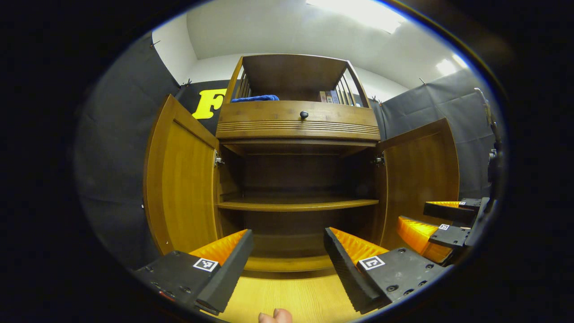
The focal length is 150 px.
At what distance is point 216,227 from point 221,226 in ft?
0.17

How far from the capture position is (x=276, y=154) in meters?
0.81

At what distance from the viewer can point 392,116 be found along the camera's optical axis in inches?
40.79

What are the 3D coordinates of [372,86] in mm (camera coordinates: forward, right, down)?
(1429, 1171, -1178)

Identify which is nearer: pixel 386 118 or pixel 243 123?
pixel 243 123

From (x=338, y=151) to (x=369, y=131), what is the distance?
0.25 m

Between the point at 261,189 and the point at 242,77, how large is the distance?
0.73 m

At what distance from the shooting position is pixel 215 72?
997 millimetres

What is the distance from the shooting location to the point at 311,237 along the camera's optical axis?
73.0 centimetres

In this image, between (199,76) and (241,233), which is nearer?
(241,233)

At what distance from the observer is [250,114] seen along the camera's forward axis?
0.44 m

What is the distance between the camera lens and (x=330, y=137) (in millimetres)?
437

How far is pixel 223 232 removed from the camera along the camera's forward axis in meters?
0.42

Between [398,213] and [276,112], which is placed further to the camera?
[276,112]

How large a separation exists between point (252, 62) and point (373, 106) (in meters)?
1.17

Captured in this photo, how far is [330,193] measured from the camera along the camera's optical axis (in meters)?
0.80

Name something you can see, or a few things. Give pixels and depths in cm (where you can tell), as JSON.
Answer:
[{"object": "bare inner shelf", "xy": [296, 204]}, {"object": "shoe cabinet", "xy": [296, 134], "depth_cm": 42.9}, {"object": "wooden worktop", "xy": [291, 296]}]

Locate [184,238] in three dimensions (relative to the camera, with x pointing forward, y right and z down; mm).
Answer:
(186, -196, 165)
